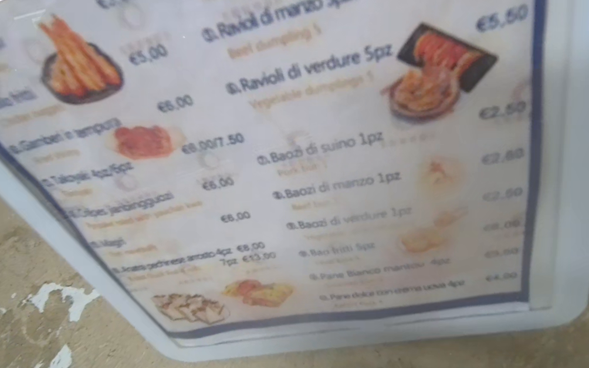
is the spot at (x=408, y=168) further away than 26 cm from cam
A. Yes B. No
B. No
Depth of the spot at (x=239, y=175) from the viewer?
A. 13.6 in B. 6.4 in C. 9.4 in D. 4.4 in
D. 4.4 in
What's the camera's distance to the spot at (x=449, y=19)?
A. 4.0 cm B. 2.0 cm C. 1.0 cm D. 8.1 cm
D. 8.1 cm
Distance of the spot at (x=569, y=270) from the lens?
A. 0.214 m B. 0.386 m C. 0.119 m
C. 0.119 m
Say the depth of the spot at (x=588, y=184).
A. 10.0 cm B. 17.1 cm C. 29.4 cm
A. 10.0 cm
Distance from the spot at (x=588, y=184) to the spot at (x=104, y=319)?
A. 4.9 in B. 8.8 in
B. 8.8 in
